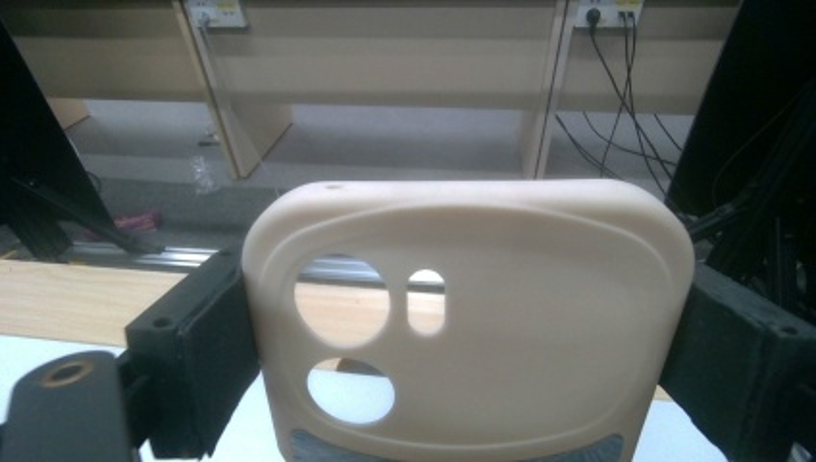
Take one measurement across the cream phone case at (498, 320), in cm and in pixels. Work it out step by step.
True size ≈ 7.9 cm
Edge pixels: (255, 320), (678, 320)
Size in the image = 678 - 255 = 423 px
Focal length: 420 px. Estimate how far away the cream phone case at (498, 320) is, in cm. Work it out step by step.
Depth = focal length · true size / size in the image = 420 · 7.9 / 423 = 7.8 cm
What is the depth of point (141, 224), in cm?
147.7
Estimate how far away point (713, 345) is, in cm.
7.2
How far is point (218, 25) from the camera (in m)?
1.35
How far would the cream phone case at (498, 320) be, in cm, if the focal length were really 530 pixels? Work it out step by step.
Depth = focal length · true size / size in the image = 530 · 7.9 / 423 = 9.9 cm
